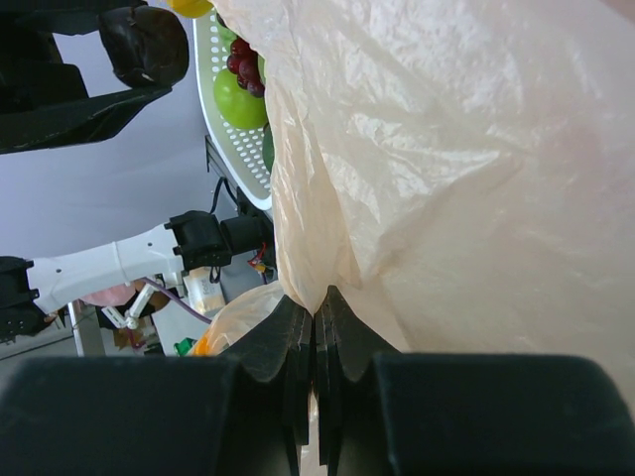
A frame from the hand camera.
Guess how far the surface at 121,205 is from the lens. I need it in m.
0.842 m
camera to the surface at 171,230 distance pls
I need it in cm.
58.6 cm
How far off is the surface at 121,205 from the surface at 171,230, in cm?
33.2 cm
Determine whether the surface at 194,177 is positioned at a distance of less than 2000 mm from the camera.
Yes
